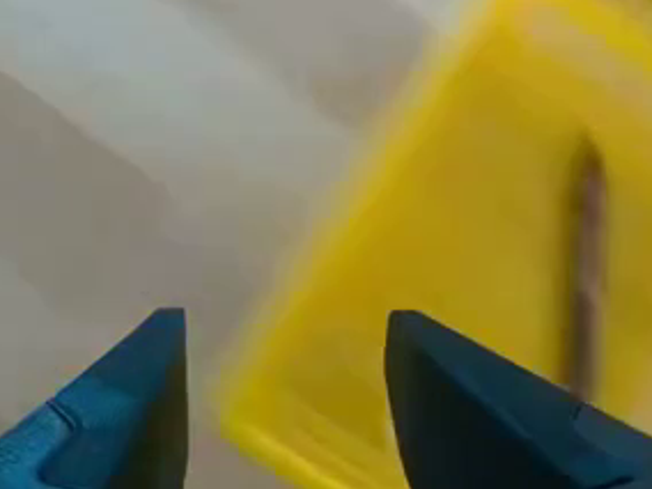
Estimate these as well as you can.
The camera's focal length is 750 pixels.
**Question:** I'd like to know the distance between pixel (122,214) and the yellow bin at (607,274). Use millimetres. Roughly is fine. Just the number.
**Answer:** 137

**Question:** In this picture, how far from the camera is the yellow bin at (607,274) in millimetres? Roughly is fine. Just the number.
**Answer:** 222

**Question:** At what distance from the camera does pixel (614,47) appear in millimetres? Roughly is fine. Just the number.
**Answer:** 211

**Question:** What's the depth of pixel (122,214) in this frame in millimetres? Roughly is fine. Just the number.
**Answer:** 199

